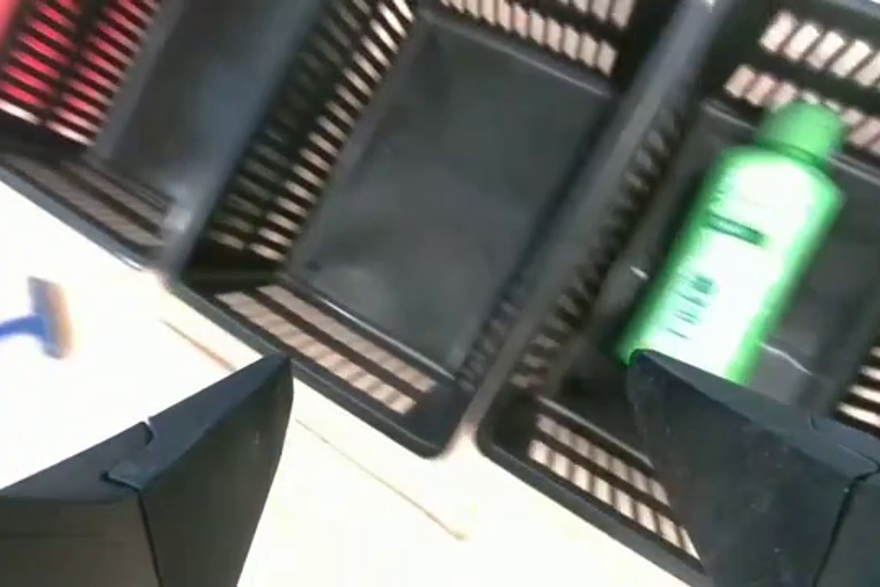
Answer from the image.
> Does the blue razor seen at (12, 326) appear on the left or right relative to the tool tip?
Left.
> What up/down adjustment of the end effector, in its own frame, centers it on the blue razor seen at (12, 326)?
Down by 5.1 cm.
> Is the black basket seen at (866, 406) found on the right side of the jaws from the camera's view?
Yes.
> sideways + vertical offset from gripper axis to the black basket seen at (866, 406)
Right by 13.1 cm; down by 3.6 cm.
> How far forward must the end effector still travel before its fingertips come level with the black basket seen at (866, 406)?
Roughly 4.9 cm.
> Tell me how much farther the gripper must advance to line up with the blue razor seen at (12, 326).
Roughly 14.2 cm.
